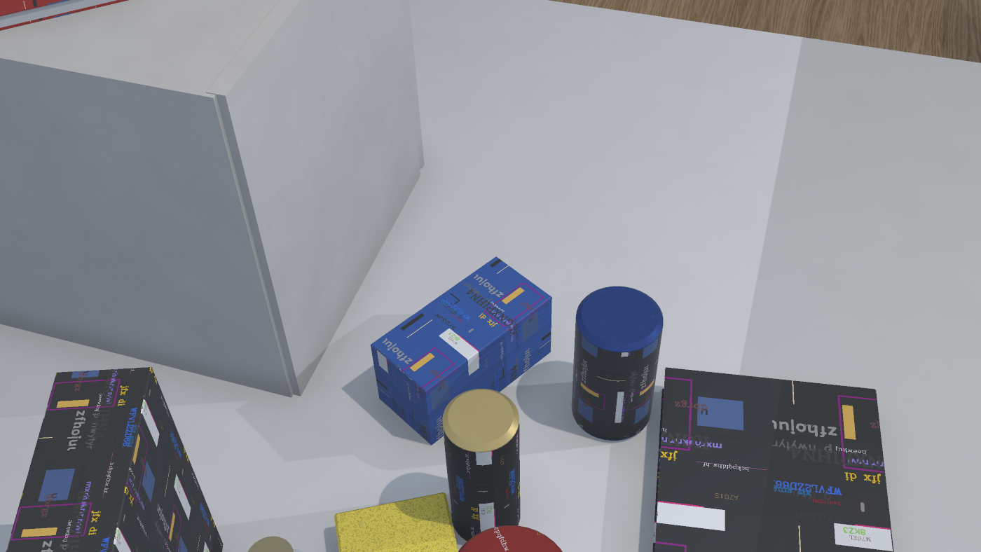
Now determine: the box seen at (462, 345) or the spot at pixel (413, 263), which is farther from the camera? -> the spot at pixel (413, 263)
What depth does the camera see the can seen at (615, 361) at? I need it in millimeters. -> ~810 millimeters
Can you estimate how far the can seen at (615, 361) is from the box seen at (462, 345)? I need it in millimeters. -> ~129 millimeters
